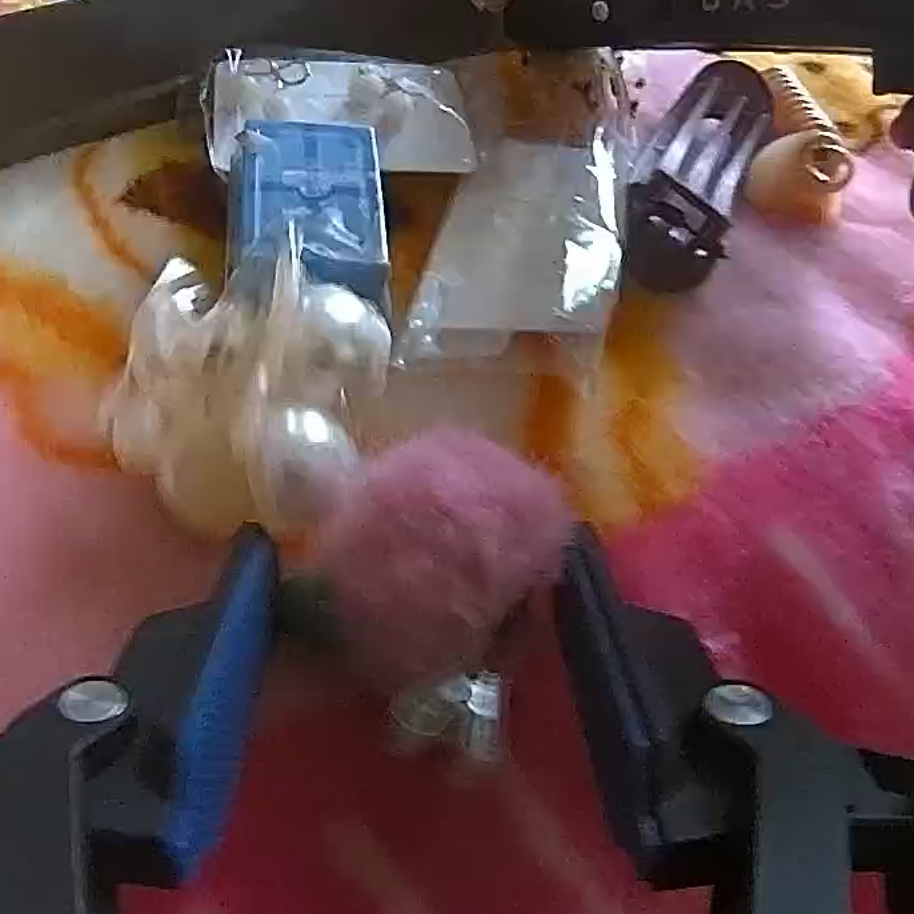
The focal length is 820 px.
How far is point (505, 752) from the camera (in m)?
0.11
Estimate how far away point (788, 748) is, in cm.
6.7
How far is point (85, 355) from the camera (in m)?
0.15
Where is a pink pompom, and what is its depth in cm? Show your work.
Position in the image: (445, 533)
Endpoints: (343, 653), (518, 457)
Span in pixels = √((518 - 343)² + (653 - 457)²) = 263 px
Actual span ≈ 3.7 cm
Distance from the camera = focal length × actual span / span in pixels = 820 × 3.7 / 263 = 11.5 cm
